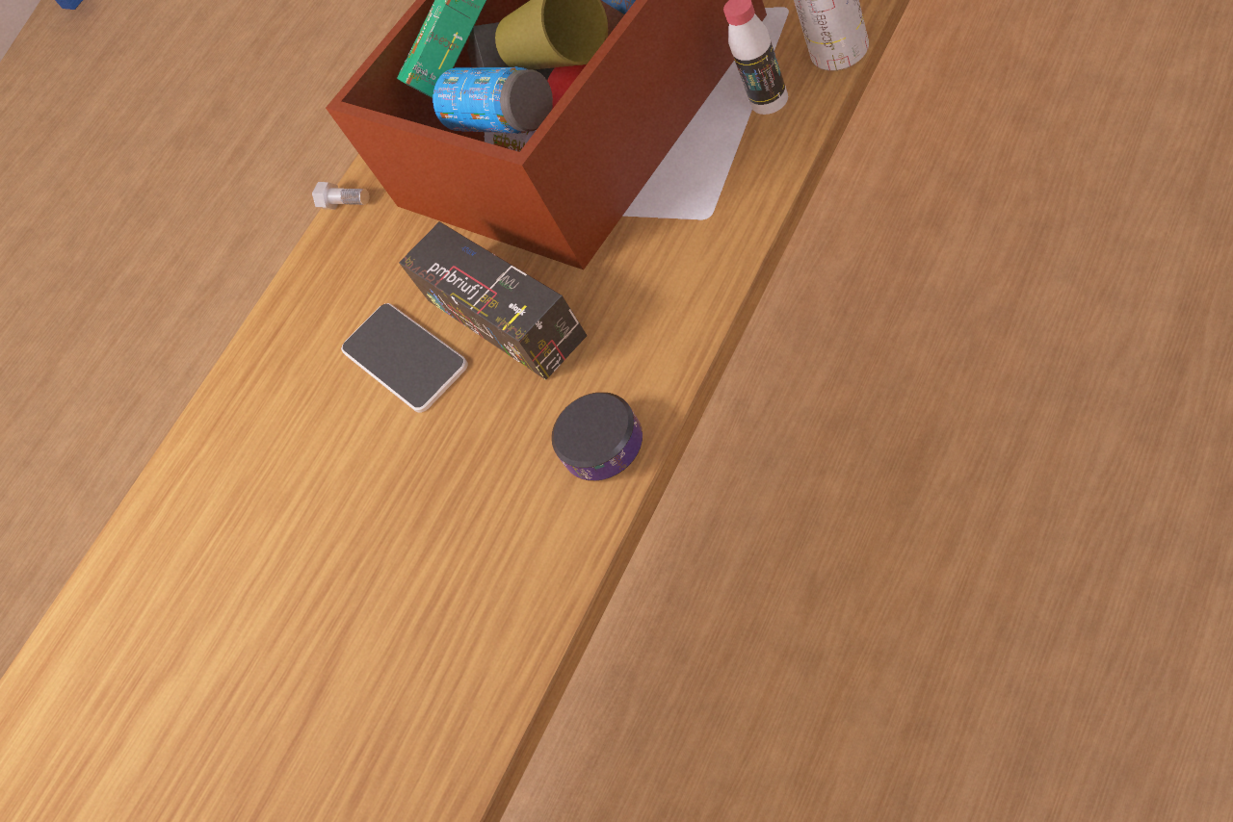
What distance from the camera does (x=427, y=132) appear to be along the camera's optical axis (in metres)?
1.32

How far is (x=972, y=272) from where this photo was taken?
2187mm

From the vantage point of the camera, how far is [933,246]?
7.363 feet

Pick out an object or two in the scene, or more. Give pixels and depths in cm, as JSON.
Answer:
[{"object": "jar", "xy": [492, 99], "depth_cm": 128.8}, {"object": "box", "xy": [494, 299], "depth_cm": 129.6}]

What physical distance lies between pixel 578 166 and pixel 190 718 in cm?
67.8

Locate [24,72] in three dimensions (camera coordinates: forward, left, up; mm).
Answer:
(3708, 1743, 997)

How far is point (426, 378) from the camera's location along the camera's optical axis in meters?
1.36

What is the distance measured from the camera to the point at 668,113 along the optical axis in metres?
1.41

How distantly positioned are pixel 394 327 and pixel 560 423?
292 mm

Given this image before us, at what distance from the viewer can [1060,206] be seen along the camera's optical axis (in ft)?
7.21

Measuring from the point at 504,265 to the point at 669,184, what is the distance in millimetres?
219

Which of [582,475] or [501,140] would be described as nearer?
[582,475]

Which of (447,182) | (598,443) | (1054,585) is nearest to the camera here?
(598,443)

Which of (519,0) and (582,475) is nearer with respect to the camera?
(582,475)

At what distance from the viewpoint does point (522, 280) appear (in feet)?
4.25

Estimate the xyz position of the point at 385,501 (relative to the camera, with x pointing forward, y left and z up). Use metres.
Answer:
(1.299, 0.238, -0.094)

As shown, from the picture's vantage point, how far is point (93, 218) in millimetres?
3187

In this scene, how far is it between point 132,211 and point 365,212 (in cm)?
184.5
